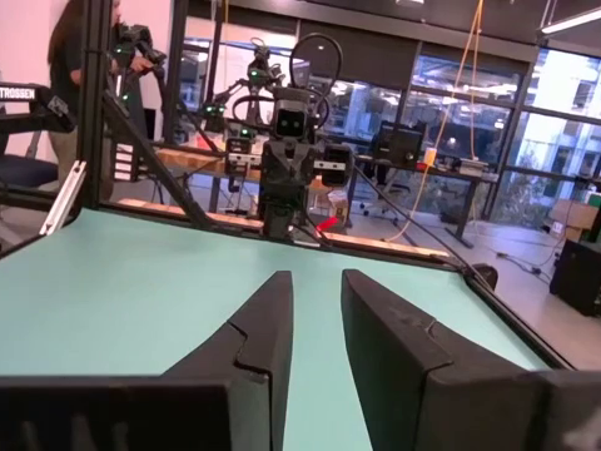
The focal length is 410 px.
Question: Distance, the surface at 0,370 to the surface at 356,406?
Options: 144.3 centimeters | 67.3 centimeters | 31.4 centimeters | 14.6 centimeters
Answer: 31.4 centimeters

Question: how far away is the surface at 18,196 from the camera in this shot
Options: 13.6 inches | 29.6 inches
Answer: 29.6 inches

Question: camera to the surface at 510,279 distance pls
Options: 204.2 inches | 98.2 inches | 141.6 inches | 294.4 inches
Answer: 141.6 inches

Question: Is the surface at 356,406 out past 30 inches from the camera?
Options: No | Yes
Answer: No

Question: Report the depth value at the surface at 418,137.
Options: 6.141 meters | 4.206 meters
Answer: 4.206 meters

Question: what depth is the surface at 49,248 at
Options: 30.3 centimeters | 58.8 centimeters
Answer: 58.8 centimeters

